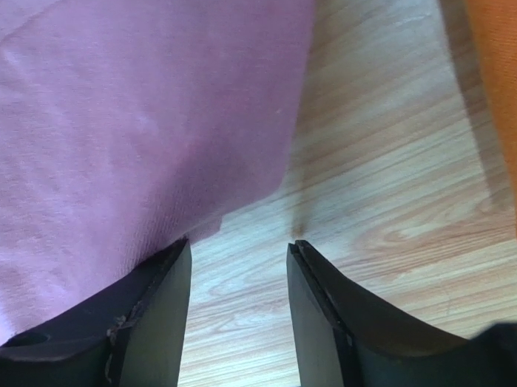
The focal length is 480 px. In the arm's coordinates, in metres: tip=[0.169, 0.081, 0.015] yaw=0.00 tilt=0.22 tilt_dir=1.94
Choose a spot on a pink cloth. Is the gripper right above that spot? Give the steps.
Pink cloth: at (38, 78)
Going straight down, the gripper lands at: (236, 233)
Gap right in the image ~ -0.048 m
Gap up in the image ~ 0.056 m
Image right, in the arm's axes = (cos(yaw), sin(yaw)) = (cos(0.00), sin(0.00)) = (1.000, 0.000)
Image up, in the arm's axes = (-sin(yaw), cos(yaw)) = (0.000, 1.000)
Move = gap right * image right + gap up * image up = -0.048 * (1.000, 0.000) + 0.056 * (0.000, 1.000) = (-0.048, 0.056) m
Target = tip + move = (0.169, 0.081) + (-0.048, 0.056) = (0.121, 0.137) m
Length of the move = sqrt((-0.048)**2 + 0.056**2) = 0.074 m
Lined up (within 0.02 m)? 0.074 >= 0.02, so no
